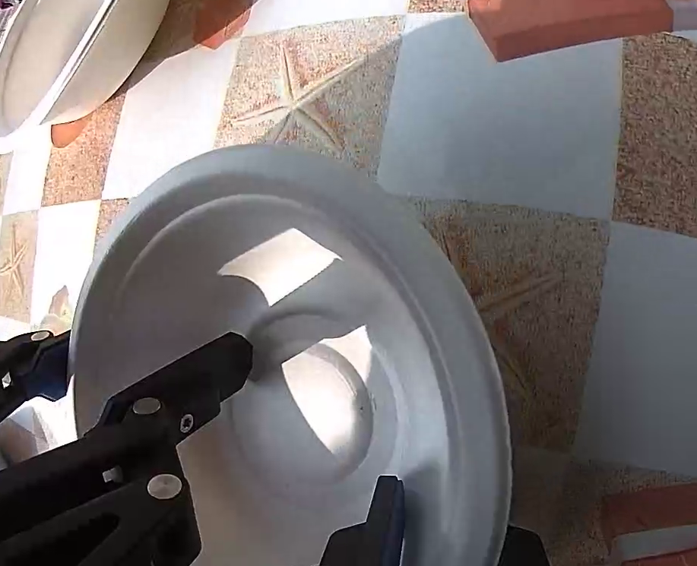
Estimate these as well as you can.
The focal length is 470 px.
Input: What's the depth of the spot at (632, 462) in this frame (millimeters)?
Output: Its depth is about 100 mm.
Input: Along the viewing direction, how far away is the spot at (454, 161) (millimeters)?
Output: 126 mm from the camera.
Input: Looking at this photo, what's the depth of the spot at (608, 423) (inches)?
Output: 4.1 in or so.
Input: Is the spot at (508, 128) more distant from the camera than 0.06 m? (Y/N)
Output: Y
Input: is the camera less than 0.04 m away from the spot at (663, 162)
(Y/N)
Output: N
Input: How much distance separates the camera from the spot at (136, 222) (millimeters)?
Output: Its depth is about 127 mm.
